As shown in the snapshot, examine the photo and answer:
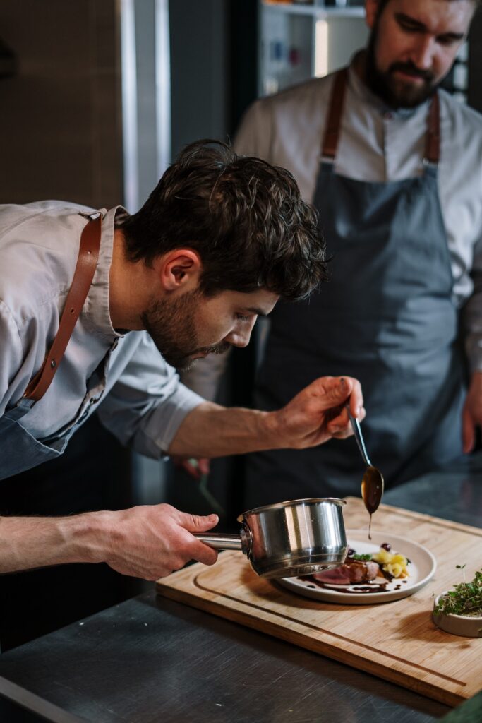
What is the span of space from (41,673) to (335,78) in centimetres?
189

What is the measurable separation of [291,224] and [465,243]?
1168 millimetres

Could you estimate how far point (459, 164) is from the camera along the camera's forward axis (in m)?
2.47

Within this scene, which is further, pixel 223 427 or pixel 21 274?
pixel 223 427

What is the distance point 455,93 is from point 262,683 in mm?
2377

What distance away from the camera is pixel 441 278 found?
244 cm

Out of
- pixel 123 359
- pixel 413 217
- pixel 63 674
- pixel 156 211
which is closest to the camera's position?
pixel 63 674

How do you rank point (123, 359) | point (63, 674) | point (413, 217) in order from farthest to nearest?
point (413, 217) > point (123, 359) > point (63, 674)

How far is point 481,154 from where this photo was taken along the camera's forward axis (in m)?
2.49

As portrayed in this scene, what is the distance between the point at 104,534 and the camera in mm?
1289

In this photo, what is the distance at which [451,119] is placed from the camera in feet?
8.27

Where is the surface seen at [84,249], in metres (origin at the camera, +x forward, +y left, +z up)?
(1.45, 0.26, 0.18)

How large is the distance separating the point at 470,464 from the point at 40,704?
56.4 inches

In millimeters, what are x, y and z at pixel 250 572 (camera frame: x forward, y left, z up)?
(1547, -16, -370)

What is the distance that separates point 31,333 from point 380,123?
145 cm

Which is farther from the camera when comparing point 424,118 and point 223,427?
point 424,118

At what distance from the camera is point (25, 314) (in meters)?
1.34

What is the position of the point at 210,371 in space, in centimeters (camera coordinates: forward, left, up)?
(247, 9, -3)

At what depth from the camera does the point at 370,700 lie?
1187 mm

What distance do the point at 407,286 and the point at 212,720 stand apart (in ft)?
5.00

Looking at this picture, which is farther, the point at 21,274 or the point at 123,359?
the point at 123,359

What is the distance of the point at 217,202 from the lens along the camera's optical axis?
55.4 inches

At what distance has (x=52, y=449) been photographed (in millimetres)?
1570
